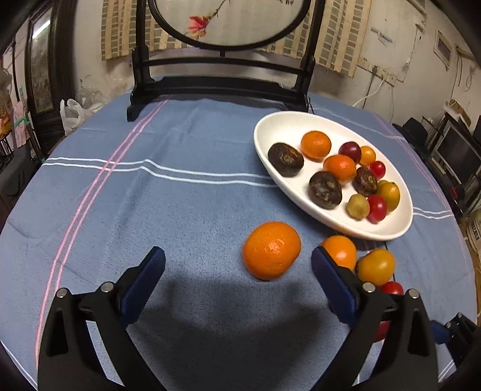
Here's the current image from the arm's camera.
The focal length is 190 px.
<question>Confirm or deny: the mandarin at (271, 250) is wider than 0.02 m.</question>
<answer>Yes</answer>
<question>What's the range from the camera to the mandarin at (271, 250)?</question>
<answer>0.115 m</answer>
